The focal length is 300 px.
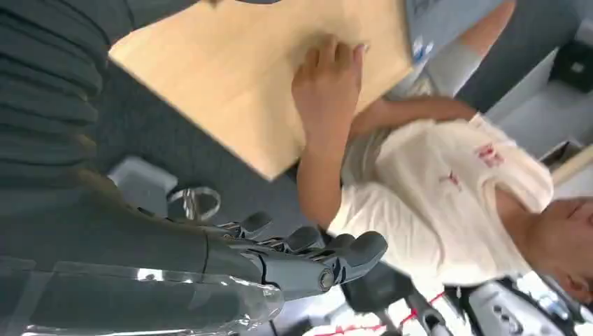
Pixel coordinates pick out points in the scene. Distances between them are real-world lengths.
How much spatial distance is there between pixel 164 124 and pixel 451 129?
113.4 cm

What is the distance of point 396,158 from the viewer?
0.66m

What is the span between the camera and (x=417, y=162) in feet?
2.08

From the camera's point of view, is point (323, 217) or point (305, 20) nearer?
point (305, 20)

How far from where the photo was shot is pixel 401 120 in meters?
0.70

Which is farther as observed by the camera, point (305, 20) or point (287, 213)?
point (287, 213)

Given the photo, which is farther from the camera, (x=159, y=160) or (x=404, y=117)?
(x=159, y=160)

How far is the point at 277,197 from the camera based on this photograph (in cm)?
212.5

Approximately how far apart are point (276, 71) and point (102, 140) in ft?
3.63

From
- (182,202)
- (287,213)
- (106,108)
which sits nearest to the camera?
(106,108)

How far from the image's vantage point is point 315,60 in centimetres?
41.8

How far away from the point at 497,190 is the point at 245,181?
1432 millimetres

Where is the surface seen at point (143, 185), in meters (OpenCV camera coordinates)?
(-0.686, 0.067, 1.339)

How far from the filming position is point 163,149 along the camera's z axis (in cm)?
141.0

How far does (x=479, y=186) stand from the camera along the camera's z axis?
59.5 cm

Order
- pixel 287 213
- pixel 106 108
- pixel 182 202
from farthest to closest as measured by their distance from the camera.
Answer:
pixel 287 213 → pixel 182 202 → pixel 106 108

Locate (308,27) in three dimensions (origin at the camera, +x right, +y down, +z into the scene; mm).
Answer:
(15, -203, 430)

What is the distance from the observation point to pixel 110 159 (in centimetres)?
132.3

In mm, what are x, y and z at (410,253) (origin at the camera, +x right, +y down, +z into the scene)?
(215, 159, 575)

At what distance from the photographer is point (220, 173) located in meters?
1.70

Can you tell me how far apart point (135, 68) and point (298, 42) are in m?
0.22

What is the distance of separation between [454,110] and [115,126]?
122.5 cm

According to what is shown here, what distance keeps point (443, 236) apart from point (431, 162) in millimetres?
150
